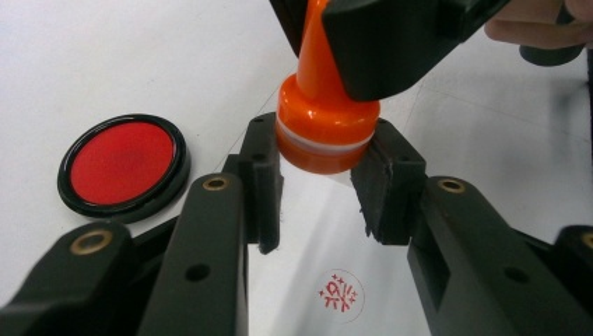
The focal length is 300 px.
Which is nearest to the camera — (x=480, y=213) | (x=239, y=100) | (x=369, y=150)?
(x=480, y=213)

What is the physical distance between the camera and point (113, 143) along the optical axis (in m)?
0.176

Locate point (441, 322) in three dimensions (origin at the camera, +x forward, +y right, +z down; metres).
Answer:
(0.064, 0.031, 0.033)

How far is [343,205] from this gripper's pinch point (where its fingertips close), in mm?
69

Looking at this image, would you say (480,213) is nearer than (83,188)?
Yes

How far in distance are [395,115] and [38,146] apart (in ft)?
0.761

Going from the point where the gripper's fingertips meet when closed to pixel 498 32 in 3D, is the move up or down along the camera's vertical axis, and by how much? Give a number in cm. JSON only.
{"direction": "up", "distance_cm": 6.4}

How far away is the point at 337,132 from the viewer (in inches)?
3.23

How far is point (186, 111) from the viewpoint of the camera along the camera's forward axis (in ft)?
0.680

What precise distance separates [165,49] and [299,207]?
0.581ft

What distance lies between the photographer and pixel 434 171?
182mm

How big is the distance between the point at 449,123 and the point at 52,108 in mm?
272

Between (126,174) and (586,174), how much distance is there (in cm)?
26.8

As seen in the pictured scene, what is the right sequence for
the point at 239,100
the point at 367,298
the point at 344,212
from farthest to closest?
the point at 239,100, the point at 344,212, the point at 367,298

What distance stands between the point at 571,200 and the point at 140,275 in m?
0.218

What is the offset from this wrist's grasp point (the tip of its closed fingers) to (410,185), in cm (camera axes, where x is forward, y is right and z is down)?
(-2.7, 2.5, 0.9)

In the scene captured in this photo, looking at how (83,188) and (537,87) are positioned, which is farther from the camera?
(537,87)

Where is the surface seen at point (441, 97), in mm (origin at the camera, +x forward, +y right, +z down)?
(217, 104, -51)

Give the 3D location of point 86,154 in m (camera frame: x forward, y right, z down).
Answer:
(0.171, -0.120, -0.008)

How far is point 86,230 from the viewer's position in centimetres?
6.0

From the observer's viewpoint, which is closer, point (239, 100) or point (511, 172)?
point (511, 172)

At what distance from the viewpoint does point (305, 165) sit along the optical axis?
0.092 m

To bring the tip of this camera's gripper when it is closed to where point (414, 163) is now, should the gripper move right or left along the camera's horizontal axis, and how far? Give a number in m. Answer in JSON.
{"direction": "right", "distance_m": 0.026}

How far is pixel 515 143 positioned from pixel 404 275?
121 millimetres

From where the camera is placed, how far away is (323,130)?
8.2cm

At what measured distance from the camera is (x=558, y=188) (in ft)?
0.577

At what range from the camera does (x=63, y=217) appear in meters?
0.164
